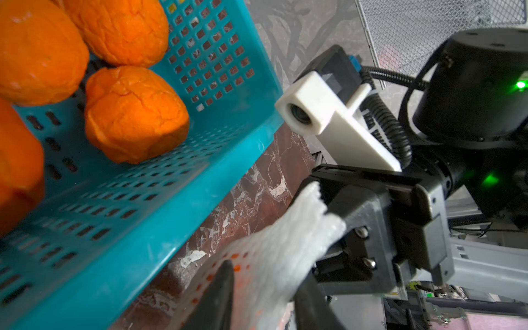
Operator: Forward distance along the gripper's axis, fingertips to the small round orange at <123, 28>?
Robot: Approx. 93 mm.
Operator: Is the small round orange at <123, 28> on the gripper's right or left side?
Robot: left
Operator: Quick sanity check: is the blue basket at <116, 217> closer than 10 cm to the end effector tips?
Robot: Yes.
